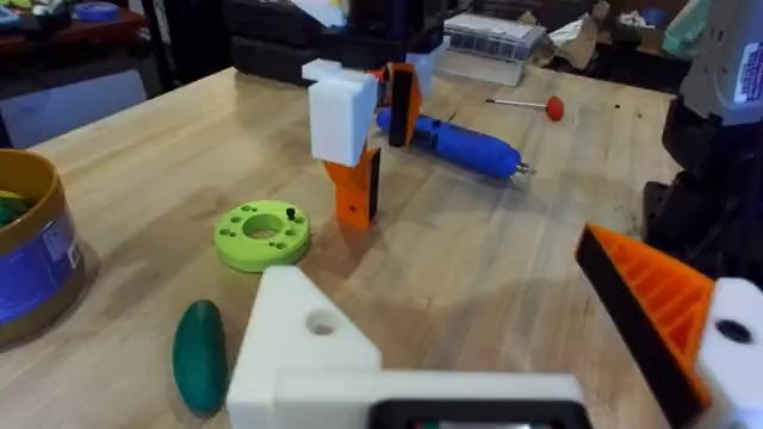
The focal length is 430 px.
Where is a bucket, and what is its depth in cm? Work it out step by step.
Pixel: (41, 256)
Opposite edges: (42, 157), (42, 327)
Apparent span = 327 - 157 = 170 px
Physical span ≈ 13.1 cm
Depth = focal length · physical span / apparent span = 430 · 13.1 / 170 = 33.1 cm
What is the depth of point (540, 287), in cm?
39.8
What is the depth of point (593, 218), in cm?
49.0
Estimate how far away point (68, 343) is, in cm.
32.3
